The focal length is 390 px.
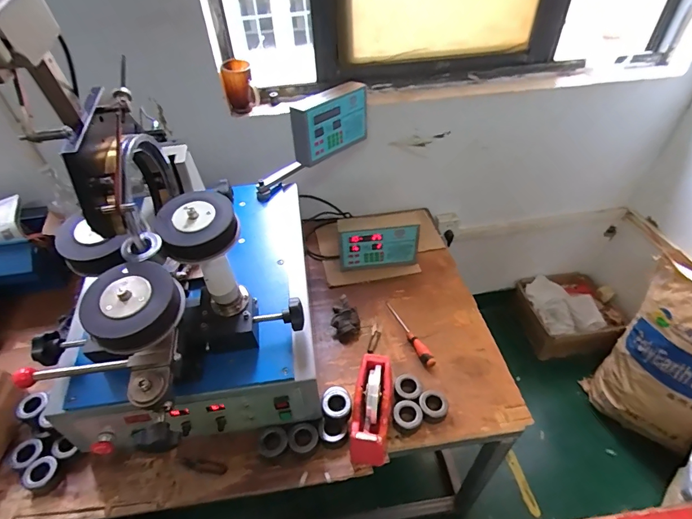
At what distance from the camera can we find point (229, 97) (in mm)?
1104

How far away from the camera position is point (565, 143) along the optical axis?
1.332 m

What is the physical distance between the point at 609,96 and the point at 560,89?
0.548 ft

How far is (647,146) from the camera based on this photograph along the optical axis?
52.13 inches

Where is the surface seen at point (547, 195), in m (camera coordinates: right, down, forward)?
(0.727, -0.231, 1.438)

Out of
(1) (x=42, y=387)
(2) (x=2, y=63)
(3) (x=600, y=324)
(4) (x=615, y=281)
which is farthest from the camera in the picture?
(4) (x=615, y=281)

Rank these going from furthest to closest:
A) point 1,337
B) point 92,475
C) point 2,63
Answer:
1. point 1,337
2. point 92,475
3. point 2,63

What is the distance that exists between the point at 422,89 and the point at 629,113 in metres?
0.675

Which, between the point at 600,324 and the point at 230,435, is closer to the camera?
the point at 230,435

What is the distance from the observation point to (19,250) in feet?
3.360

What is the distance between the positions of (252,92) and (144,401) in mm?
818

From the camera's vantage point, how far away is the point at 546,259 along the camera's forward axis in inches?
65.12

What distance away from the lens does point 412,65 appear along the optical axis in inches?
47.00

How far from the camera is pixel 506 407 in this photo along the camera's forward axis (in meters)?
0.856

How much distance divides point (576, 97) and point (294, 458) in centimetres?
129.2

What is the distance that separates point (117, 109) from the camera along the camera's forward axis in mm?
608

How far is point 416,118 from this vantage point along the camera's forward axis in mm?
1184

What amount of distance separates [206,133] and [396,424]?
97.5 centimetres

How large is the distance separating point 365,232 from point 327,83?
469 millimetres

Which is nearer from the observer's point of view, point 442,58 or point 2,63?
point 2,63

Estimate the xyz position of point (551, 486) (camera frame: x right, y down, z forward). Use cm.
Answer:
(77.2, 85.5, 147.5)

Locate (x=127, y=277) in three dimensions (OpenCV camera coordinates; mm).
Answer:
(-325, 27, 581)
